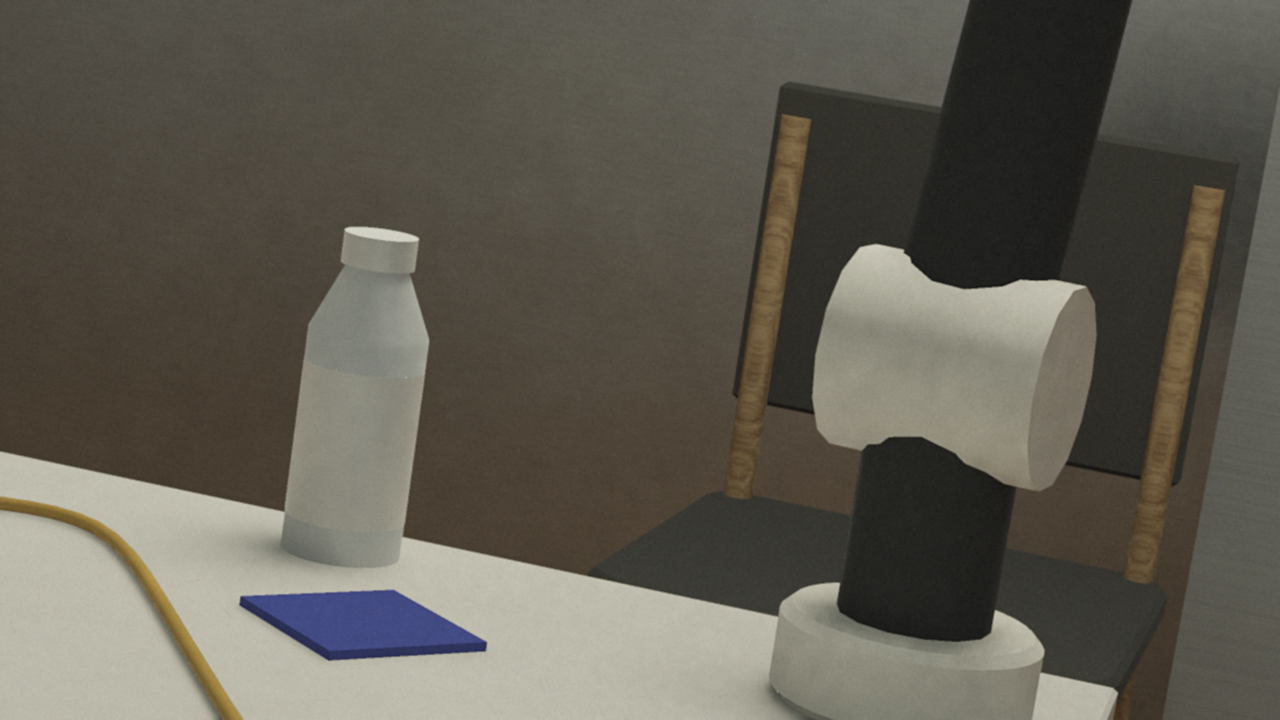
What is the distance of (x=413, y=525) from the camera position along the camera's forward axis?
3.75 m

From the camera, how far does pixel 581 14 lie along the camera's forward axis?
3.60 meters

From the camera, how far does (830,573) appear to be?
7.949ft

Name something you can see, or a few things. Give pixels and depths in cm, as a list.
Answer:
- bottle (358, 408): 113.6 cm

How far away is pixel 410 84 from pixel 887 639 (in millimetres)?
2717

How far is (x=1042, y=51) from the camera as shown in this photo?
3.370 feet

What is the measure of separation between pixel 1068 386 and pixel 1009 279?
4.8 centimetres

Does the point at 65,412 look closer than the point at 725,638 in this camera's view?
No

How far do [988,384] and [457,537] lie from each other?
276.8 cm

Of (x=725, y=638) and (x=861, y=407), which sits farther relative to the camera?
(x=725, y=638)

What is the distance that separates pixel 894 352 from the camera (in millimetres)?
1015

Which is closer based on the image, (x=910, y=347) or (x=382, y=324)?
(x=910, y=347)

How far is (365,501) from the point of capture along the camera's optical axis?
1.15 m

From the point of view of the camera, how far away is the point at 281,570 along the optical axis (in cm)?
112.9

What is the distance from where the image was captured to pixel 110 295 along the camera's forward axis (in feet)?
12.59

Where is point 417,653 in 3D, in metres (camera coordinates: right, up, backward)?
(-0.082, -0.108, -1.041)

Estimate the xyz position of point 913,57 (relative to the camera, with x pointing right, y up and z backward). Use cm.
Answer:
(33.5, 37.1, -348.1)

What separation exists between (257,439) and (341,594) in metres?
2.74
